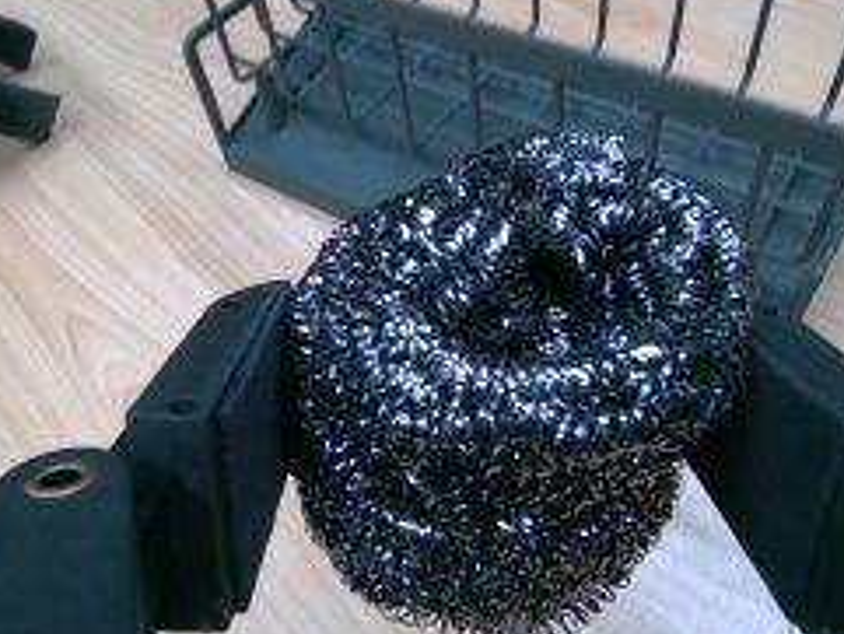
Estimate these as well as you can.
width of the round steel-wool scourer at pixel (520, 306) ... 4.7 centimeters
